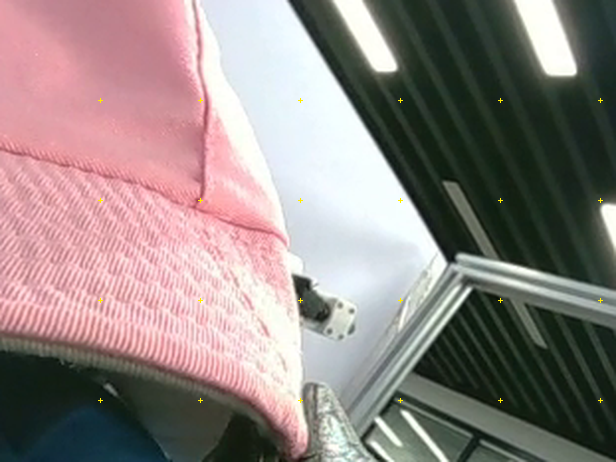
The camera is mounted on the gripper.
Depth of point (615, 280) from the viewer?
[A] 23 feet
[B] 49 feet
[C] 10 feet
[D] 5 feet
C
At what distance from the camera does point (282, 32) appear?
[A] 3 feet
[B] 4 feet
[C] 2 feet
A
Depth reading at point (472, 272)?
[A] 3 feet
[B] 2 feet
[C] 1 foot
A
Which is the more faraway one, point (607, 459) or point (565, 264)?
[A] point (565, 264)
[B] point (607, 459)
B
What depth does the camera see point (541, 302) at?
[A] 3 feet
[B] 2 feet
A
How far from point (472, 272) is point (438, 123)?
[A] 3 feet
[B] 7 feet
B
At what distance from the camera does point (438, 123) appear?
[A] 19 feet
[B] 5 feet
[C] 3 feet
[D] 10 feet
D
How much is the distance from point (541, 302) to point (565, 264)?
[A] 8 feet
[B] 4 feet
A
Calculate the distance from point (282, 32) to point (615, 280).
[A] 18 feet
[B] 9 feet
B
